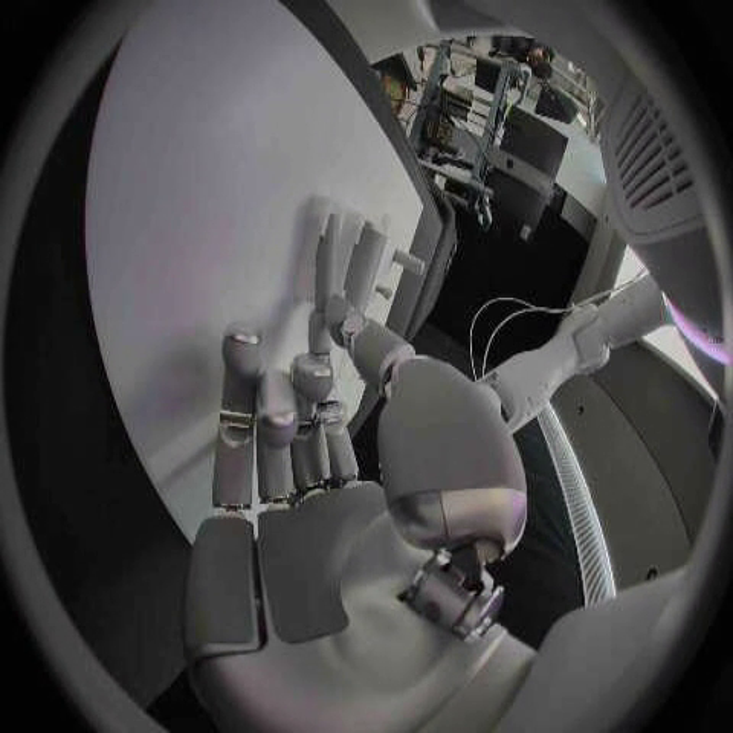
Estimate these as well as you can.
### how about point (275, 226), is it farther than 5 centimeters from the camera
Yes

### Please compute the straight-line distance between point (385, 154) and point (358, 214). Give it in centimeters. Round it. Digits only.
6

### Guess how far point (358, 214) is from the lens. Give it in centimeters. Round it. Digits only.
16

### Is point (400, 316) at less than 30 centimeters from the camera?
No

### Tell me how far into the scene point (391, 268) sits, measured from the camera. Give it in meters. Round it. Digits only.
0.28

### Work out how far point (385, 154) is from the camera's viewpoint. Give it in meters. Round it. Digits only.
0.15

